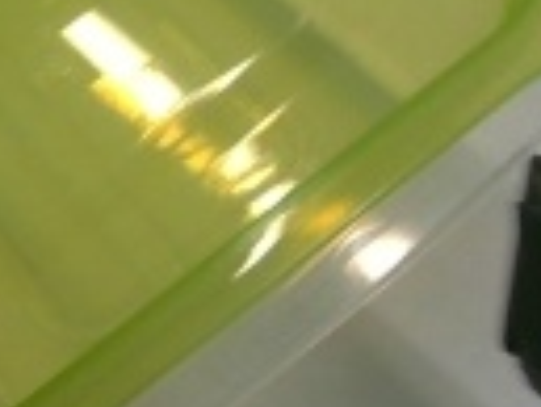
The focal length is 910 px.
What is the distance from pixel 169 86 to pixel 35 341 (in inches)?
2.11

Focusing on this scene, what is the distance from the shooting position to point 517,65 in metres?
0.160

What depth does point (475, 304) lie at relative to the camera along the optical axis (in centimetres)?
14.8

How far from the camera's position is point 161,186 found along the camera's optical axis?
0.528ft

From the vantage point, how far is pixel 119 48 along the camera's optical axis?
6.87 inches

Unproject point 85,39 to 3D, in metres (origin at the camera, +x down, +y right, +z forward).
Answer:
(-0.032, -0.037, 0.176)

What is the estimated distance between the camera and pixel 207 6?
17.7cm

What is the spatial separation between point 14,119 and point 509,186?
0.291 ft

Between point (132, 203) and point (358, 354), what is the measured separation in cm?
4.6

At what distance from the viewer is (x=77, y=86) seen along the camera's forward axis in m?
0.171

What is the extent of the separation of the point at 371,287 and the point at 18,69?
8.0cm

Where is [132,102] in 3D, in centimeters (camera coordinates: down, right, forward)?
(-1.9, -2.6, 16.9)

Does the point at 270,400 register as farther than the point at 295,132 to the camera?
No

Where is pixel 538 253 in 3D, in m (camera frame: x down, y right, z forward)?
(0.005, 0.026, 0.095)

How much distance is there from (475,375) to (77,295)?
0.210 ft

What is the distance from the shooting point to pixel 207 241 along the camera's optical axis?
0.155 m

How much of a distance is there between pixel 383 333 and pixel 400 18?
0.060m

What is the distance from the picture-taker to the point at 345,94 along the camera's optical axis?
0.167 m

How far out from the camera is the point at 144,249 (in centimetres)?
15.6
